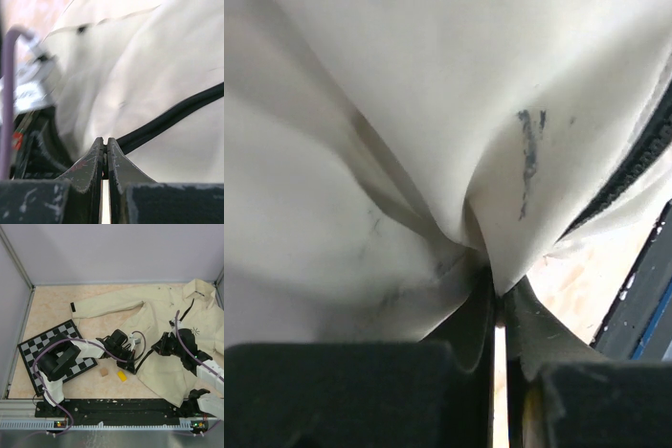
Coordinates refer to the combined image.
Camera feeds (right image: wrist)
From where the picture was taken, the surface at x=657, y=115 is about 5 in away.
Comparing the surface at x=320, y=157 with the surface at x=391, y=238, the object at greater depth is the surface at x=391, y=238.
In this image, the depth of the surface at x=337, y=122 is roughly 4 in.
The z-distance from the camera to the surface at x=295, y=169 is 4 in.
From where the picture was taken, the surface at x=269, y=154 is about 4 in away.
